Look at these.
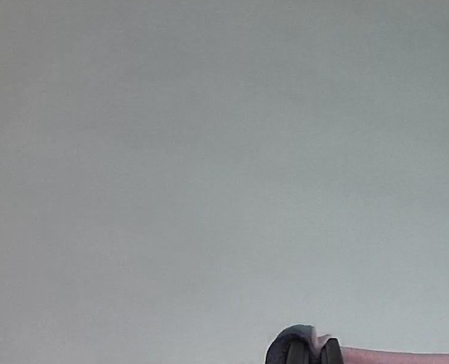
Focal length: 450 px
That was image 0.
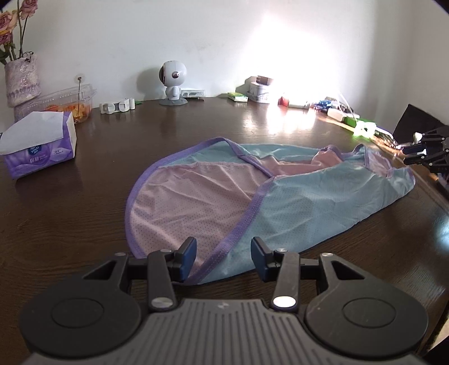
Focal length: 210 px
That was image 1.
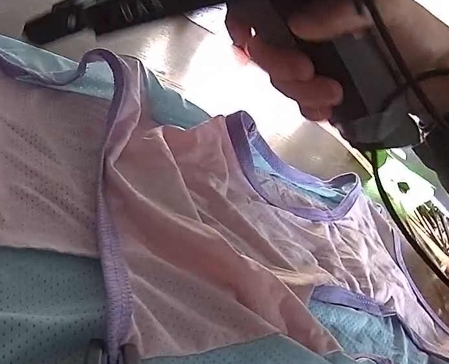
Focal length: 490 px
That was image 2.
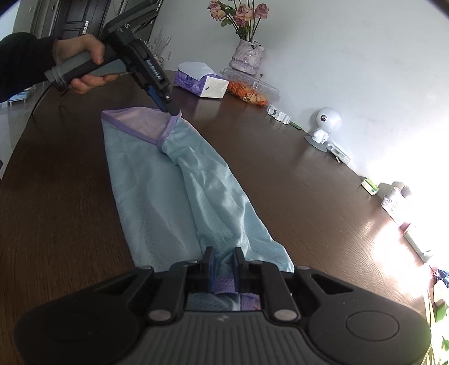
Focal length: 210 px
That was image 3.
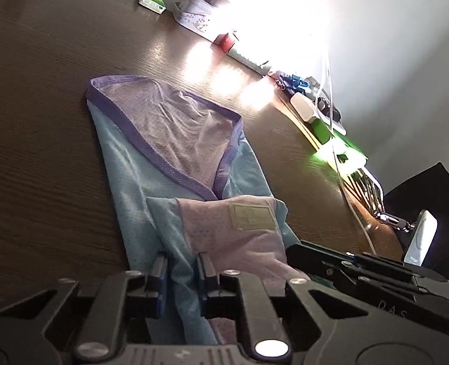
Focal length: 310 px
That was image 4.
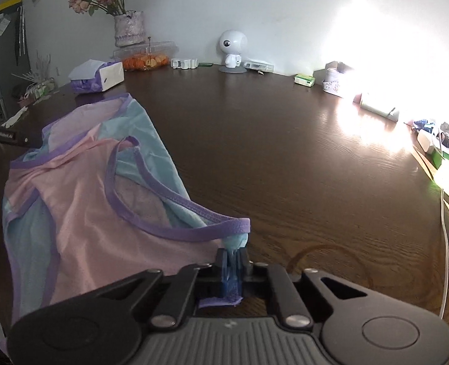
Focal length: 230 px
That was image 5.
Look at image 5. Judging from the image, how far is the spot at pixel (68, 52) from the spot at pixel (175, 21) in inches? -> 46 inches
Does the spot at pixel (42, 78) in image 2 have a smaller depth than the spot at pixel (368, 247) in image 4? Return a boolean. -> true
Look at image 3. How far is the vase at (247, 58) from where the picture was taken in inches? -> 32 inches
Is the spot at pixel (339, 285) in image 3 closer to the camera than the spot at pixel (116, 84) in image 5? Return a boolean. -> true
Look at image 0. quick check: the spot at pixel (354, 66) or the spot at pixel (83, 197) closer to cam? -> the spot at pixel (83, 197)
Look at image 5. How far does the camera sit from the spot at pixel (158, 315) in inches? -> 2 inches
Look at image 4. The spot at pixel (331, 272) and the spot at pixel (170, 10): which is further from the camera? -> the spot at pixel (170, 10)
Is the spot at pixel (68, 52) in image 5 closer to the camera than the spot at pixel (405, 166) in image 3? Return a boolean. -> false
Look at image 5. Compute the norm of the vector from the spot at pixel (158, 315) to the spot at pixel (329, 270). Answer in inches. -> 6 inches
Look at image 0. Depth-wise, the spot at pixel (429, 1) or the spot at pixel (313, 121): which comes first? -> the spot at pixel (313, 121)
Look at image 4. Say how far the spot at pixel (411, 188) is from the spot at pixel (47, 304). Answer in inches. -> 41 inches
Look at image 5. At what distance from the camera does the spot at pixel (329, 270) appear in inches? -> 6 inches
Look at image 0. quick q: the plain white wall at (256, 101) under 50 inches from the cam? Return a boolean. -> true
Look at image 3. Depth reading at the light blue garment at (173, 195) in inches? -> 8 inches
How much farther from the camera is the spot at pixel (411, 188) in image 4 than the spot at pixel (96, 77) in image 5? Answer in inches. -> 15 inches
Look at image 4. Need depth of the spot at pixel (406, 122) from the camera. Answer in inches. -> 38 inches
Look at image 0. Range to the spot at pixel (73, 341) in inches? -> 26 inches
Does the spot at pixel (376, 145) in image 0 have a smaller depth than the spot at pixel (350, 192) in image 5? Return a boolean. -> false
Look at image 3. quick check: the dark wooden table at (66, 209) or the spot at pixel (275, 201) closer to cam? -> the dark wooden table at (66, 209)
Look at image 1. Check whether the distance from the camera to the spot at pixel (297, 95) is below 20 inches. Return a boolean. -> false
